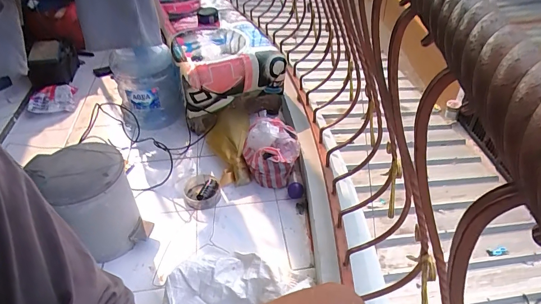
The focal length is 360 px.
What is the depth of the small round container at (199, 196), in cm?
138.7
